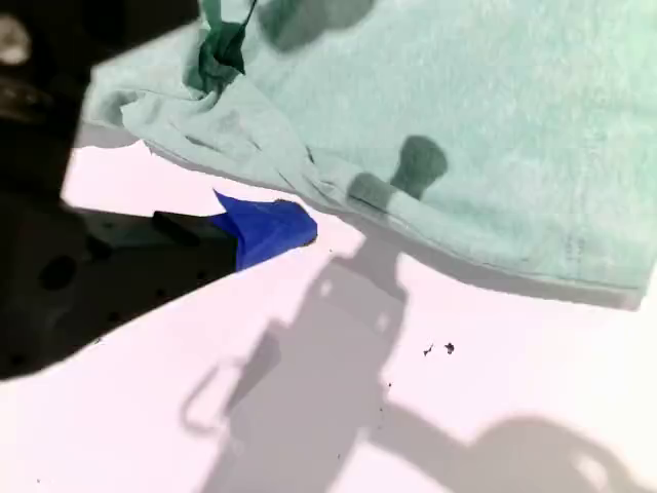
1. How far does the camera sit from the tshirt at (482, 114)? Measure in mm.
146 mm
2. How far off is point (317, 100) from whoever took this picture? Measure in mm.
176 mm
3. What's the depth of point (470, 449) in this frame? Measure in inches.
5.0 in
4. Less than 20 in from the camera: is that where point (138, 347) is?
yes
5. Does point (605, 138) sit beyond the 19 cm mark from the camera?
no
